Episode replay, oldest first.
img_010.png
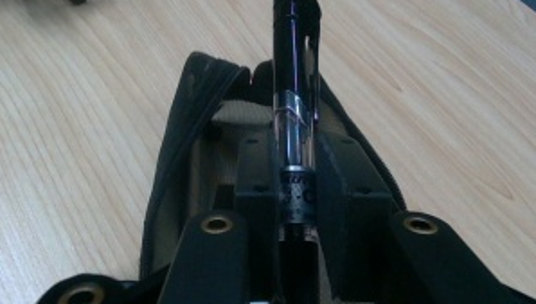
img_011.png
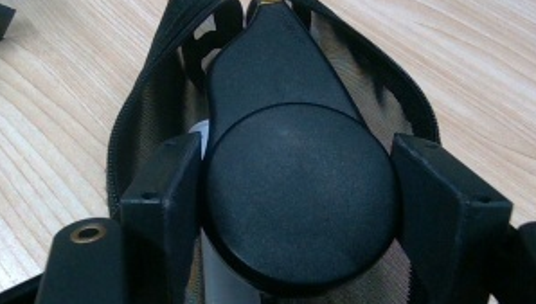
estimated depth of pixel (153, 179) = 8 cm.
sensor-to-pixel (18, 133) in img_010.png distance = 21 cm.
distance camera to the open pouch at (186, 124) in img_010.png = 15 cm.
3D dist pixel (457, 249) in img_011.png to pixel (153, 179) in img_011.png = 6 cm.
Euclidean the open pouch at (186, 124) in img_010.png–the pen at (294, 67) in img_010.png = 5 cm.
